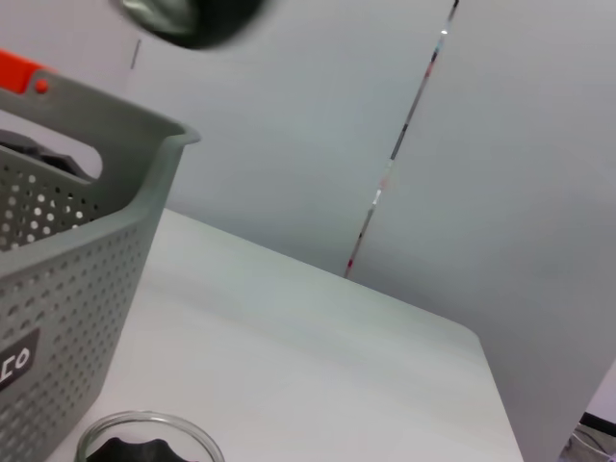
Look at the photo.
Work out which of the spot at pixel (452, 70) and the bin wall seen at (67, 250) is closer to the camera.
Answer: bin wall seen at (67, 250)
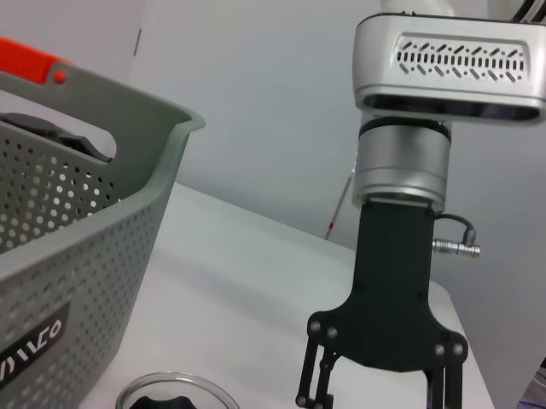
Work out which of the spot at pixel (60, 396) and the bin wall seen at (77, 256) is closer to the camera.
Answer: bin wall seen at (77, 256)
